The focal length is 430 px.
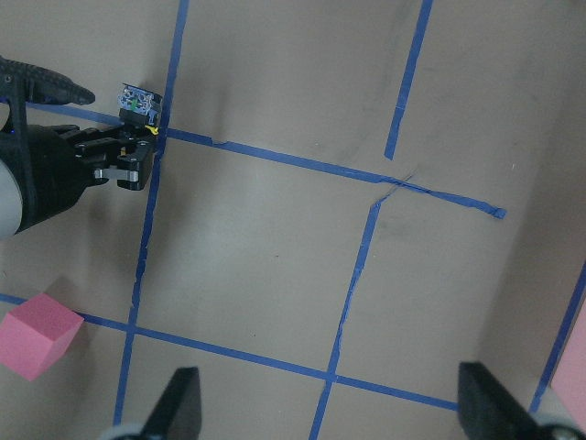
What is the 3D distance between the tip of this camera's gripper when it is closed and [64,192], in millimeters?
262

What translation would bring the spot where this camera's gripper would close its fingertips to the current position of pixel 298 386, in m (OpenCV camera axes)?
(-0.007, 0.138, 0.345)

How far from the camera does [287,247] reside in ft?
1.561

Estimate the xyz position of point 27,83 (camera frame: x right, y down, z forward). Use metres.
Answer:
(-0.183, -0.094, 0.291)

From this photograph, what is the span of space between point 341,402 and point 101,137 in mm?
400

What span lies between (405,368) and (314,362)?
0.105 meters

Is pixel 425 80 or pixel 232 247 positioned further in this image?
pixel 232 247

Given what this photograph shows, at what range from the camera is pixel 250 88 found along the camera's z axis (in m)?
0.448

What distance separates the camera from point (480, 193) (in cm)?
45.0

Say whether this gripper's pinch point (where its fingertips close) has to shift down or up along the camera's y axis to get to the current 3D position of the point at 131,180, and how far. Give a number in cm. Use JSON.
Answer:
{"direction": "up", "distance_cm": 9.3}

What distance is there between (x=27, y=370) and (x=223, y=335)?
215 millimetres

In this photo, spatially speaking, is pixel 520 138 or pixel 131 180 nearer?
pixel 131 180

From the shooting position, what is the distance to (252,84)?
44.7cm

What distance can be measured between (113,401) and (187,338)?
0.132 meters

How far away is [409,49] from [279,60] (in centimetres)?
13.2

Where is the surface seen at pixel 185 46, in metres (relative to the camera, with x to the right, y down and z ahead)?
(-0.114, -0.183, 0.445)

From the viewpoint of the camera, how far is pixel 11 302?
0.514 m

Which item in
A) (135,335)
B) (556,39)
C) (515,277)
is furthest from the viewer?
(135,335)

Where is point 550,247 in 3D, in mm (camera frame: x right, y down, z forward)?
(276, 28, 455)

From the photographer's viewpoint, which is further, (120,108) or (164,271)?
(164,271)

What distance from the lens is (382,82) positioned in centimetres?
43.7

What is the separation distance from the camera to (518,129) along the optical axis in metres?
0.436

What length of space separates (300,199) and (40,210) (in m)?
0.248

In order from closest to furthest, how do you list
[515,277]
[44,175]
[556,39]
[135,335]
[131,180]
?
[44,175], [131,180], [556,39], [515,277], [135,335]

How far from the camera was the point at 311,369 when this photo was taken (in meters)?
0.500

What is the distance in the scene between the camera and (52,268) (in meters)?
0.502

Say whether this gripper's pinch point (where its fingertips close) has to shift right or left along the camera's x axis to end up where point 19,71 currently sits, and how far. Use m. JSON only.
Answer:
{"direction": "left", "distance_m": 0.197}
